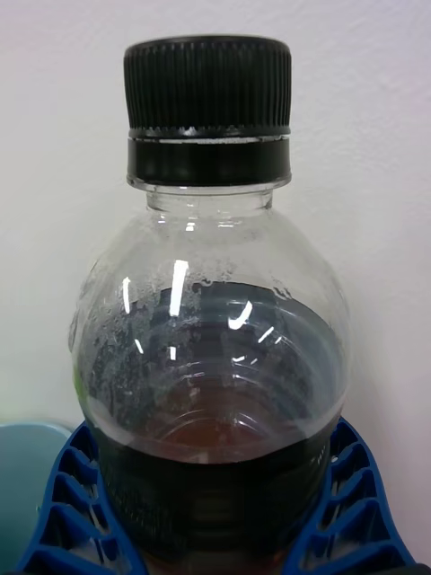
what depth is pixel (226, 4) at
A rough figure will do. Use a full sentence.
The estimated depth of pixel (226, 4) from the camera is 16 cm.
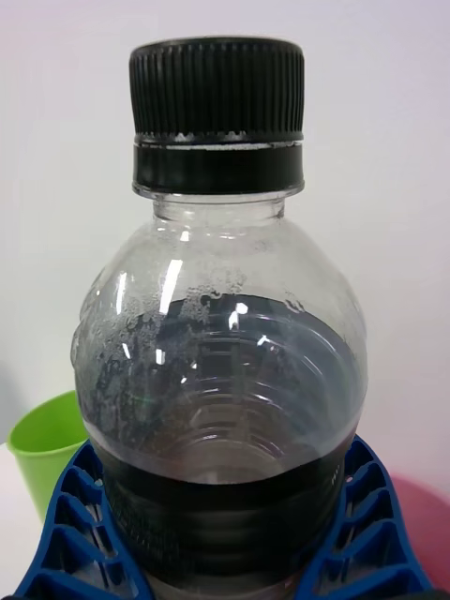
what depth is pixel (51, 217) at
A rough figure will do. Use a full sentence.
The estimated depth of pixel (51, 217) from the camera is 54 cm.
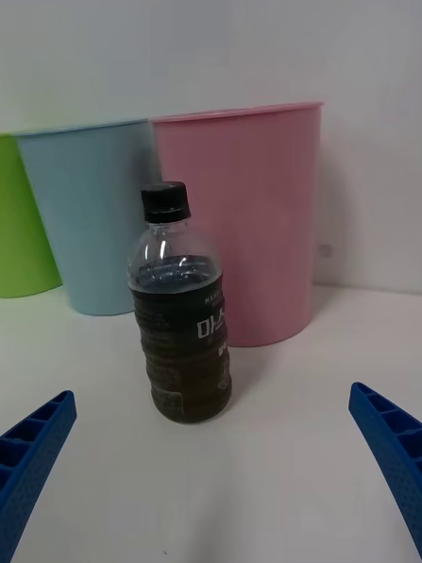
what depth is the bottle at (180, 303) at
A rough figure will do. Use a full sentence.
The estimated depth of the bottle at (180, 303) from the camera is 25 cm.
